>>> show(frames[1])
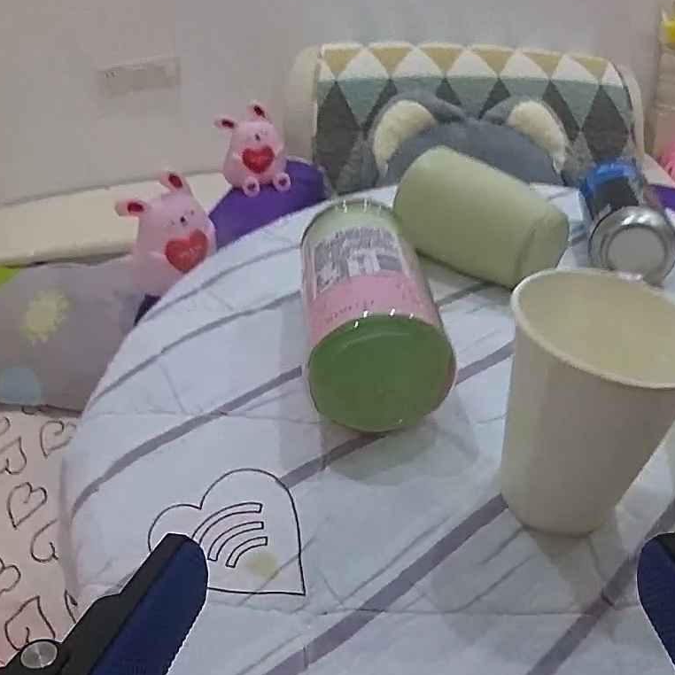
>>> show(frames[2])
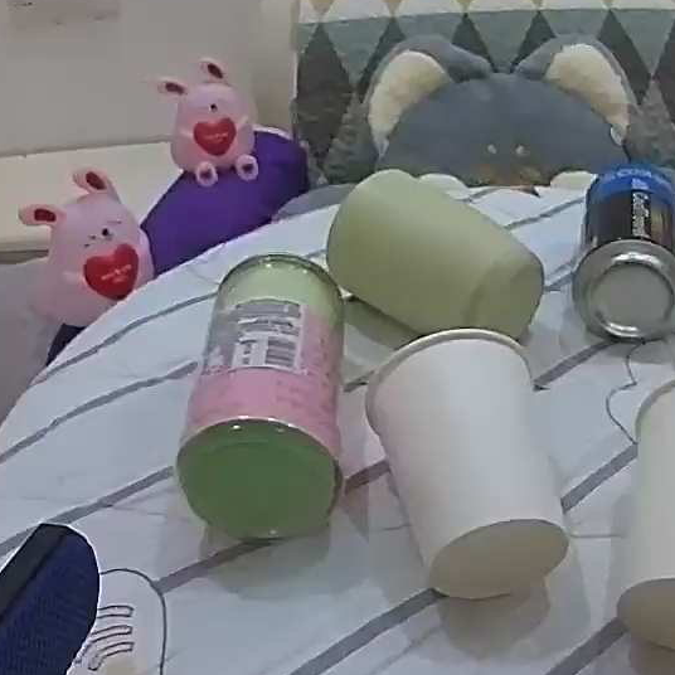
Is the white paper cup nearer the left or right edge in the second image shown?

right

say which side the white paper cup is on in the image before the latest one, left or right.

right

